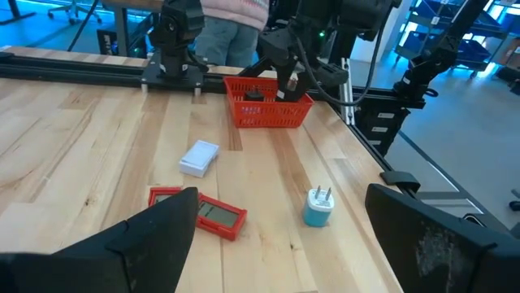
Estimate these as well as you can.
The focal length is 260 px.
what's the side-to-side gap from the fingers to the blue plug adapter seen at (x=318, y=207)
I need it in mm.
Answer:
Right 54 mm.
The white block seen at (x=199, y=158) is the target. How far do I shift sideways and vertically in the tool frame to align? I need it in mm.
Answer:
Left 97 mm, down 81 mm.
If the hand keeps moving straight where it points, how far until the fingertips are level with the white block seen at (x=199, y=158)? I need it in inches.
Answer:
Approximately 9.5 in.
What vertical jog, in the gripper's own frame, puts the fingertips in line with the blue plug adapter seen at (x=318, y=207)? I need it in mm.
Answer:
Down 109 mm.
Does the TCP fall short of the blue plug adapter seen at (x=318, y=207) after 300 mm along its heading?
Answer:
No.
